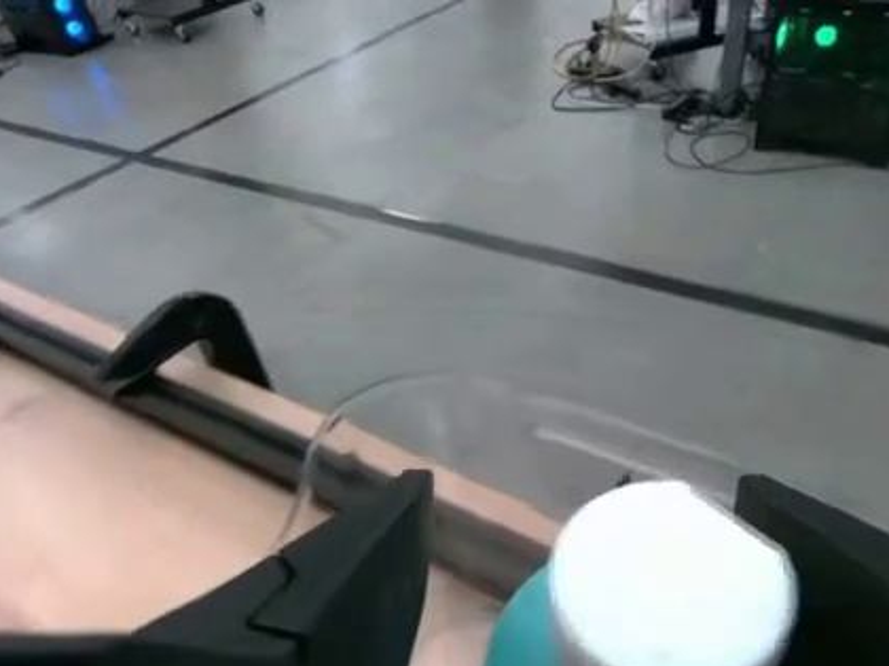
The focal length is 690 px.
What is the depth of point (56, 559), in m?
0.29
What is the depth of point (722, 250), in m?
2.00
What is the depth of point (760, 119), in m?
2.48
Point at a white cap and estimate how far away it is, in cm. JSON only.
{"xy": [674, 590], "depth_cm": 7.2}
